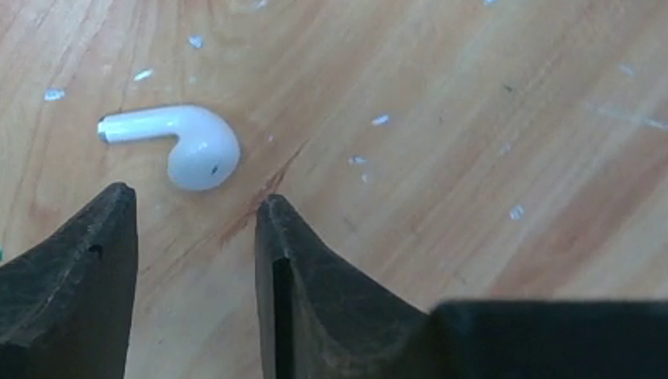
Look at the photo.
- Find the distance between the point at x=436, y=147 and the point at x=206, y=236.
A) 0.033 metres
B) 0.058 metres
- B)
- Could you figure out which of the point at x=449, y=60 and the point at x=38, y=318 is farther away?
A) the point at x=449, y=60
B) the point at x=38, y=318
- A)
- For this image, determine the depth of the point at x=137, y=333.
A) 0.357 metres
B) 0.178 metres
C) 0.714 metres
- B)
